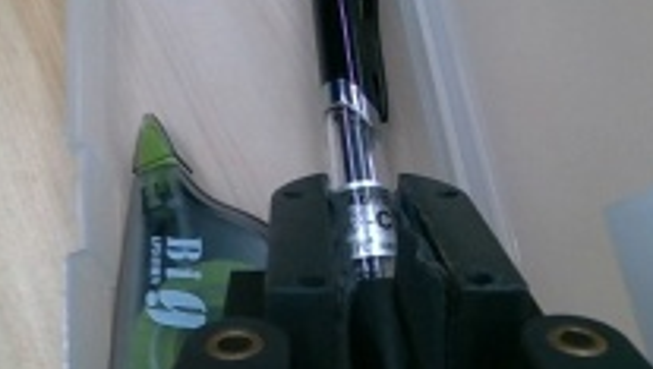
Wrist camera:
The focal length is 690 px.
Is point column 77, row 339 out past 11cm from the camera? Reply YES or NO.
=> YES
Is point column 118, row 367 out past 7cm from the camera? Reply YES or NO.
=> YES
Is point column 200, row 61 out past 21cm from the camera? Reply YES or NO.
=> NO
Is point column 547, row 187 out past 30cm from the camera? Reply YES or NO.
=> NO
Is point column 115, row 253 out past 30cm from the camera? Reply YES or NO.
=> NO
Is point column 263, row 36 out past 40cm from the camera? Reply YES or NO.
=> NO
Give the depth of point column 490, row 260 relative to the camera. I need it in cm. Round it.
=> 8cm
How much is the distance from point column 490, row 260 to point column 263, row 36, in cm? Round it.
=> 10cm
